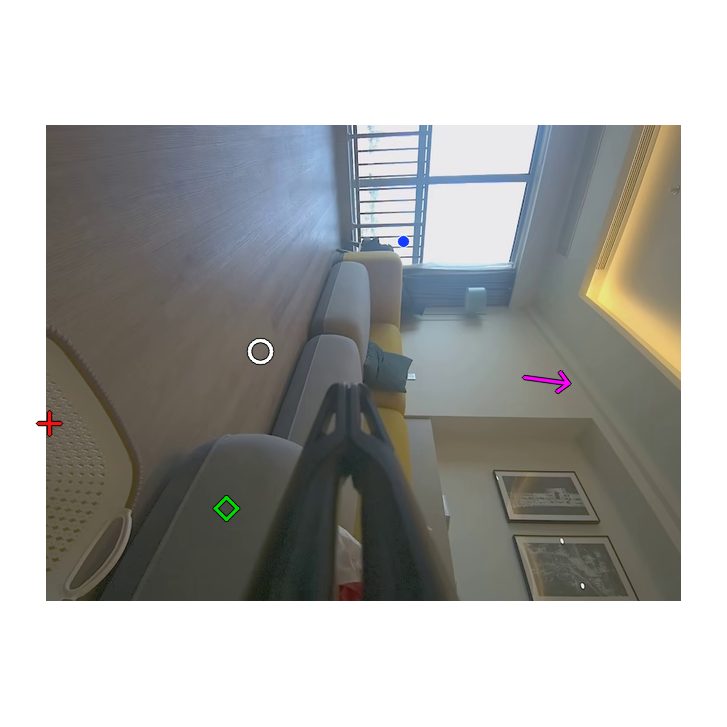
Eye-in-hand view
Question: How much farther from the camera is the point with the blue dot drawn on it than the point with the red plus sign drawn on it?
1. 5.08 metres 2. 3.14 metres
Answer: 2

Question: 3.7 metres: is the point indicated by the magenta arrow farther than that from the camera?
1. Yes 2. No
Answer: 2

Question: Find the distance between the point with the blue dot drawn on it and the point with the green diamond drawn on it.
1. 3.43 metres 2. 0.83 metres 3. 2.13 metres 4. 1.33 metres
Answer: 1

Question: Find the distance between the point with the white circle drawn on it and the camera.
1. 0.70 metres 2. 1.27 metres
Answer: 2

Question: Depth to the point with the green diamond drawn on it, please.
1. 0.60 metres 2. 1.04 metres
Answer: 1

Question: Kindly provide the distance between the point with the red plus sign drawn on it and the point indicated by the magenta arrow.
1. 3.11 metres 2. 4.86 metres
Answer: 1

